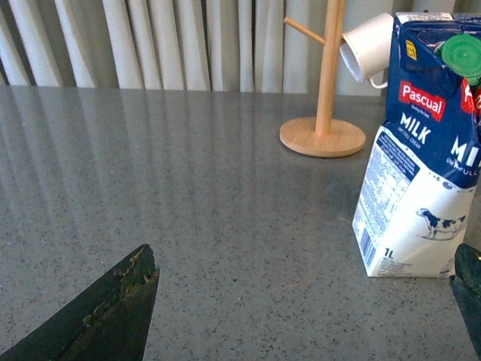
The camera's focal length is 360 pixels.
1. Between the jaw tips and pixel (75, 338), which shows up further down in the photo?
Pixel (75, 338) is further down in the photo.
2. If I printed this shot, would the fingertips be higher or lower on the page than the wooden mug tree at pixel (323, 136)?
In the shot, the fingertips appear lower than the wooden mug tree at pixel (323, 136).
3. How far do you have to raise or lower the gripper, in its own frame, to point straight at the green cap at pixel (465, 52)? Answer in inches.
Shift 1 in up.
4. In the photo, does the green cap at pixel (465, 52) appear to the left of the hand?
no
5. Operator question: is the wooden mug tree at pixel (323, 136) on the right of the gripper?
yes
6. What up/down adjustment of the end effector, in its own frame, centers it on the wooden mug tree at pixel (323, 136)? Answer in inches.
Go 6 in down.
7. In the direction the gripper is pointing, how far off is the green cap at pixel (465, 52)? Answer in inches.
Approx. 6 in.
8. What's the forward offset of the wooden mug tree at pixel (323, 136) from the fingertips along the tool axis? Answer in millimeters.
Around 404 mm forward.
